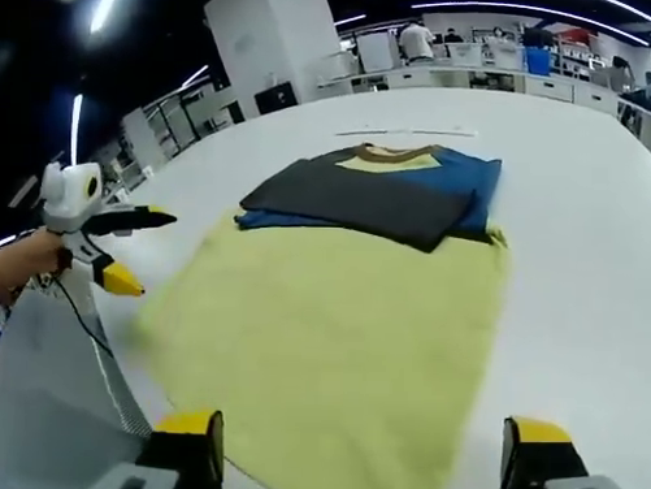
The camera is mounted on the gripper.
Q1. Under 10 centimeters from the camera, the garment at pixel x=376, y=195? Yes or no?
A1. no

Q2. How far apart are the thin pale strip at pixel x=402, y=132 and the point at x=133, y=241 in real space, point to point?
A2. 636 millimeters

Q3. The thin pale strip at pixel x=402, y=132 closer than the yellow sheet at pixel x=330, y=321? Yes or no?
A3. no

